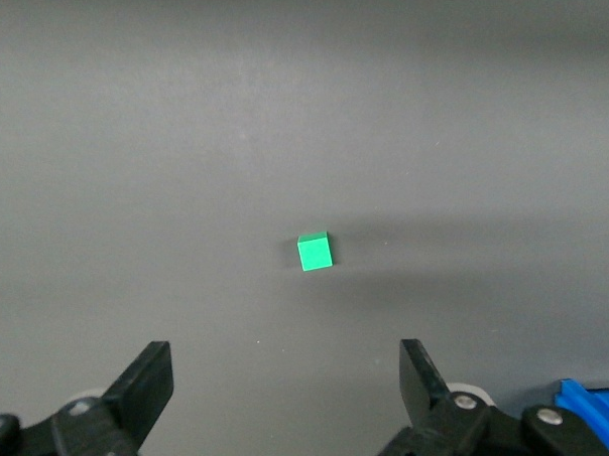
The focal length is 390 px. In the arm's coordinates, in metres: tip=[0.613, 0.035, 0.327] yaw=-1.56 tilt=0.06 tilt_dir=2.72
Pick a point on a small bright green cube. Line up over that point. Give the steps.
Small bright green cube: at (314, 249)
Going straight down, the gripper lands at: (310, 230)
Error right in the image: about 0.005 m
Error up in the image: about -0.017 m
Image right, in the arm's axes = (cos(yaw), sin(yaw)) = (cos(-1.56), sin(-1.56)) = (0.011, -1.000)
Image up, in the arm's axes = (-sin(yaw), cos(yaw)) = (1.000, 0.011)
Move = error right * image right + error up * image up = 0.005 * (0.011, -1.000) + (-0.017) * (1.000, 0.011) = (-0.017, -0.005) m
New position = tip + move = (0.613, 0.035) + (-0.017, -0.005) = (0.596, 0.030) m
Distance to move = sqrt((-0.017)^2 + (-0.005)^2) = 0.018 m
Lined up already (within 0.02 m)? 0.018 < 0.02, so yes
